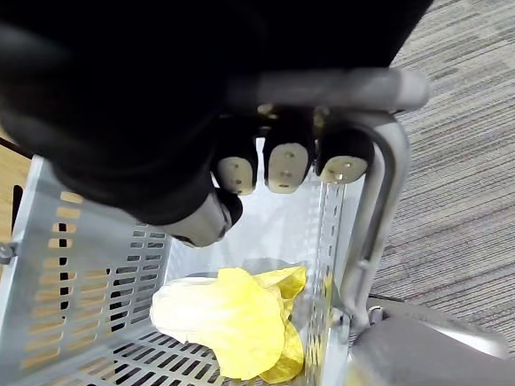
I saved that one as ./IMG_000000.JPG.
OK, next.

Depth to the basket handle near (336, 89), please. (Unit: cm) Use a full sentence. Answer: The camera sees the basket handle near (336, 89) at a depth of 6.1 cm.
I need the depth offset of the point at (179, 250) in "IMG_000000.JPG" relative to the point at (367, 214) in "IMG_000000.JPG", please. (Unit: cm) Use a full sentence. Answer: The additional distance from the camera to the point at (179, 250) in "IMG_000000.JPG", beyond the point at (367, 214) in "IMG_000000.JPG", is 29.0 cm.
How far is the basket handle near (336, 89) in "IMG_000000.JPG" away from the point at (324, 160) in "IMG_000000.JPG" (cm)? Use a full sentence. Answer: In the real scene, the basket handle near (336, 89) in "IMG_000000.JPG" and the point at (324, 160) in "IMG_000000.JPG" are separated by 2.6 cm, point to point.
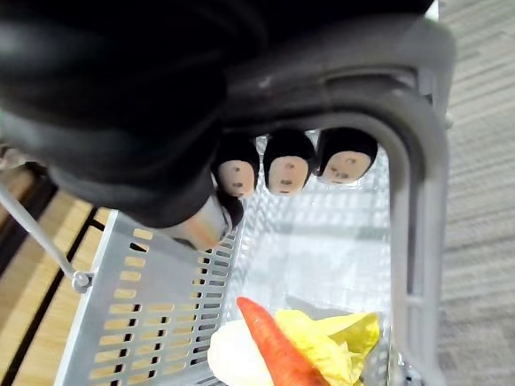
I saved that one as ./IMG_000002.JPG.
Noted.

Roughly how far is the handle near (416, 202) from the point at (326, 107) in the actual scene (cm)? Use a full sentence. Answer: The Euclidean distance from the handle near (416, 202) to the point at (326, 107) measures 3.4 cm.
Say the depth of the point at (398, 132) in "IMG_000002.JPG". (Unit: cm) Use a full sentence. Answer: The distance between the lens and the point at (398, 132) in "IMG_000002.JPG" is 6.6 cm.
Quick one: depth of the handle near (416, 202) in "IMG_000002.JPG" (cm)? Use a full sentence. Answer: From where the picture was taken, the handle near (416, 202) in "IMG_000002.JPG" is about 7.3 cm away.
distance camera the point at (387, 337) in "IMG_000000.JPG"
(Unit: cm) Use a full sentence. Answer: The range from the camera to the point at (387, 337) in "IMG_000000.JPG" is 10.5 cm.
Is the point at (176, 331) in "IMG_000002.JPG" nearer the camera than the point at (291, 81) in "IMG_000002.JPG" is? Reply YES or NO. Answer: NO
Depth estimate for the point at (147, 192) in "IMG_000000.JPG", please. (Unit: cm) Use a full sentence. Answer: The z-distance from the camera to the point at (147, 192) in "IMG_000000.JPG" is 6.5 cm.
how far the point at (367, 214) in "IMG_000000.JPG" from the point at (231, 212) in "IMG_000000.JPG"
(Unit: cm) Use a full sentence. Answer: The point at (367, 214) in "IMG_000000.JPG" and the point at (231, 212) in "IMG_000000.JPG" are 5.0 cm apart.
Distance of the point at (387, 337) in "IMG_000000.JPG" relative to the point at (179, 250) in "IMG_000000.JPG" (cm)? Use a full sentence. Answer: Taking depth into account, the point at (179, 250) in "IMG_000000.JPG" and the point at (387, 337) in "IMG_000000.JPG" are 31.8 cm apart.
